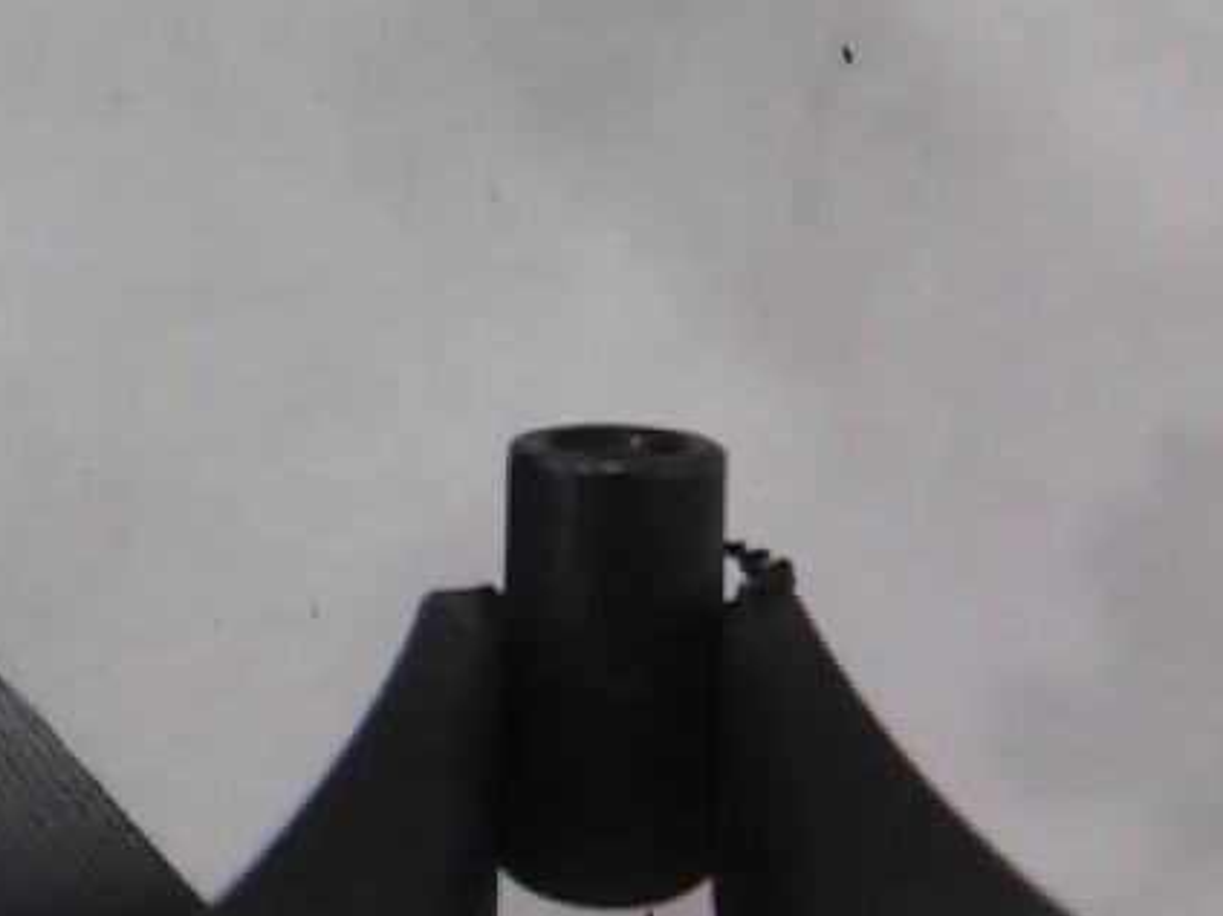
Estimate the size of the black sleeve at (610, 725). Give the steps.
Actual span: about 3.5 cm
Endpoints: (606, 906), (618, 426)
Span in the image = sqrt((618 - 606)^2 + (906 - 426)^2) = 480 px
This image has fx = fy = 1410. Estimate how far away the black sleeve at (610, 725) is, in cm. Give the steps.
Depth = focal length * actual span / span in the image = 1410 * 3.5 / 480 = 10.3 cm
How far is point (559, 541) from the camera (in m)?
0.106
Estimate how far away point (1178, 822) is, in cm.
32.4
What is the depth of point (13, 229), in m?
0.362
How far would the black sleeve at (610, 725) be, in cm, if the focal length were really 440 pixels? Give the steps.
Depth = focal length * actual span / span in the image = 440 * 3.5 / 480 = 3.2 cm
